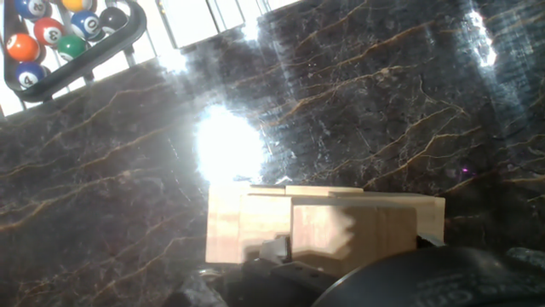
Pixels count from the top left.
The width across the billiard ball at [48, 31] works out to 25 millimeters.
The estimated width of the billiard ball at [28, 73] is 24 millimeters.
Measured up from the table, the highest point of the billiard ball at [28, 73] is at 18 millimeters.
